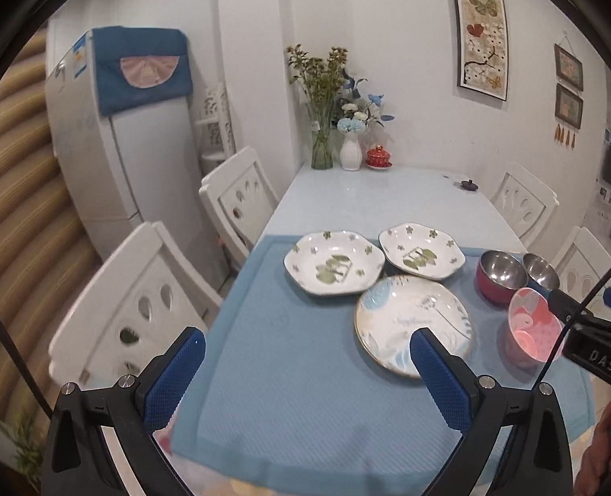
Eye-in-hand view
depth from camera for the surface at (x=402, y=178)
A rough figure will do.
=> 88 cm.
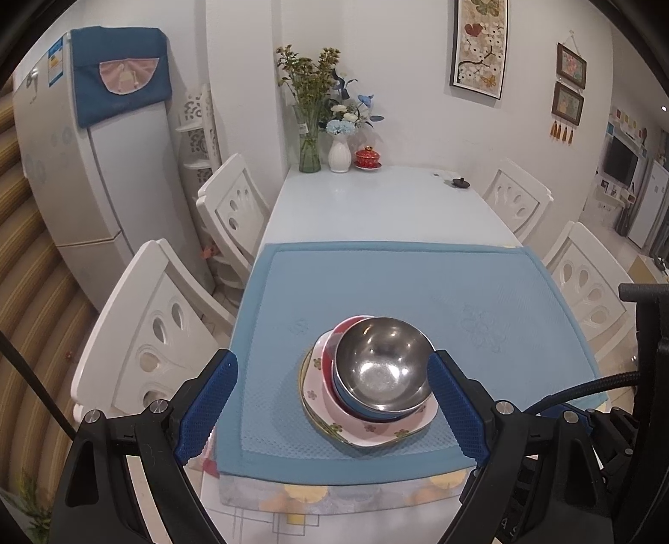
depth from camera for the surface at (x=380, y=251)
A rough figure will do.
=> 59 cm.
